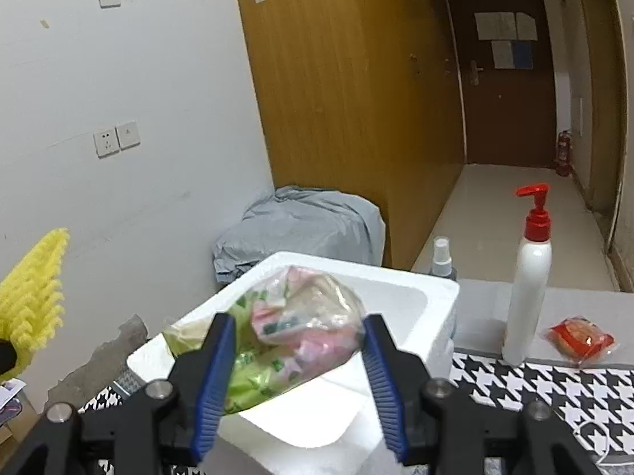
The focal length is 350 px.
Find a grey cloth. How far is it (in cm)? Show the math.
Position in the image: (324, 223)
Edges: (218, 239), (382, 220)
Apparent size = √((382 - 218)² + (239 - 220)²) = 165 px
Physical size ≈ 69.4 cm
Depth = focal length × physical size / apparent size = 350 × 69.4 / 165 = 147.2 cm
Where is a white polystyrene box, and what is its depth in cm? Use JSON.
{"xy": [304, 458], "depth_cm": 13.3}
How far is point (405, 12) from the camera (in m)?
1.632
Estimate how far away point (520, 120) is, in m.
2.986
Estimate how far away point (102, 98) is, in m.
0.971
